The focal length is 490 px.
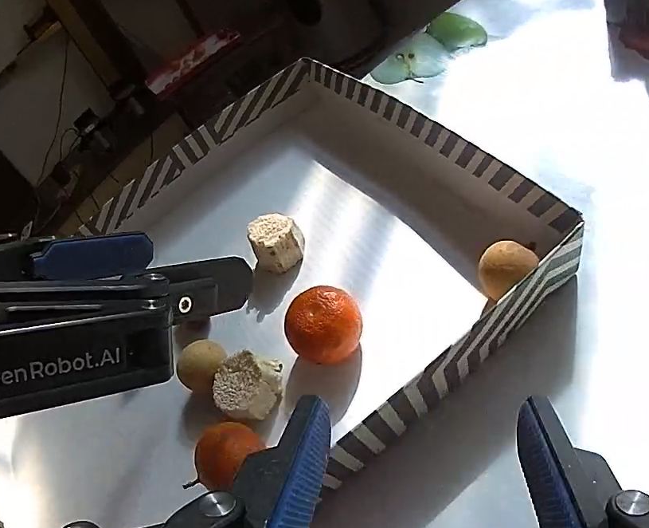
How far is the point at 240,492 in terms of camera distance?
8.6 centimetres

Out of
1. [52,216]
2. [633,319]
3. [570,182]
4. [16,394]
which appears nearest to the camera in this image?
[16,394]

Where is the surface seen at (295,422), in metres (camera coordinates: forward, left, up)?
(0.108, 0.007, -0.036)

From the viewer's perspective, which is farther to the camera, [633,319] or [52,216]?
[52,216]

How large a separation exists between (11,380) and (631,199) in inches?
9.82

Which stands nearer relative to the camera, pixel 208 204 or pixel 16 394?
pixel 16 394

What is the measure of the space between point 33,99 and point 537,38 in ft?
6.27

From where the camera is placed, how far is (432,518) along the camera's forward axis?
0.16m

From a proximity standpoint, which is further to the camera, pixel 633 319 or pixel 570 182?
pixel 570 182

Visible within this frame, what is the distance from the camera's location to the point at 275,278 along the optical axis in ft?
0.84

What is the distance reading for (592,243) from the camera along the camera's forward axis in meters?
0.20

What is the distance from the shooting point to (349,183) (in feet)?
0.91

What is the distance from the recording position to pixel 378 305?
0.22 m

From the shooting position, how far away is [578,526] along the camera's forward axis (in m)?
0.07

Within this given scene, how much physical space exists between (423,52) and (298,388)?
0.827 ft

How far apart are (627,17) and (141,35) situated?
5.982 feet

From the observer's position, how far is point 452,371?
174mm

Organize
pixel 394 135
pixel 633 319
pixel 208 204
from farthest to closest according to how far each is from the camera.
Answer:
pixel 208 204
pixel 394 135
pixel 633 319

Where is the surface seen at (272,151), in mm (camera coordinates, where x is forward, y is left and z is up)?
(321, 36, 74)

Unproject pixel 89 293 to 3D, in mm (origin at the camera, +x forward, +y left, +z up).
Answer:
(117, 61, -7)

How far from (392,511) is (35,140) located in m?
2.03

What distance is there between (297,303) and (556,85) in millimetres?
214

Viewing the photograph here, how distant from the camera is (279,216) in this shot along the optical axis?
257 mm
